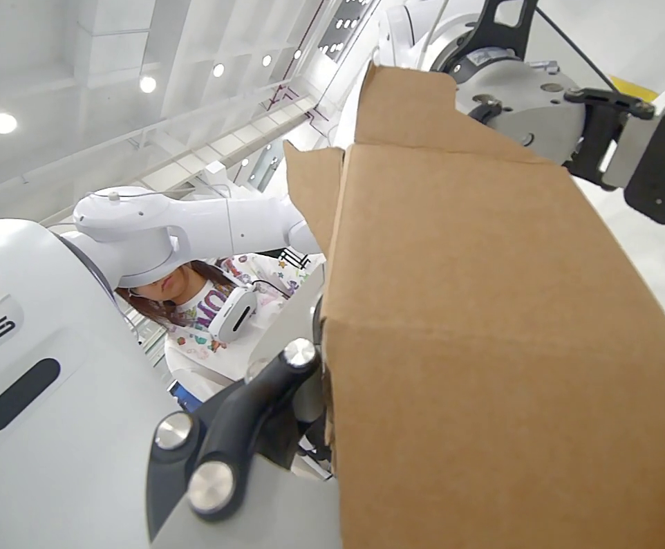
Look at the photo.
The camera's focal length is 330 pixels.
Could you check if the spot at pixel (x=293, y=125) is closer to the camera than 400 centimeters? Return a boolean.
false
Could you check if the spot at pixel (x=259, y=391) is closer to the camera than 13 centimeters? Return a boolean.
true
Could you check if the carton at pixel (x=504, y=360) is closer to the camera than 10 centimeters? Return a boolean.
true
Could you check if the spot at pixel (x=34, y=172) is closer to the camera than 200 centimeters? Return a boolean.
false
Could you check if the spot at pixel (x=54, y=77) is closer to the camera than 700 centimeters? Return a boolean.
true
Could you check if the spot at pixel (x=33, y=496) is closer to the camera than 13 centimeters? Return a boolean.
false
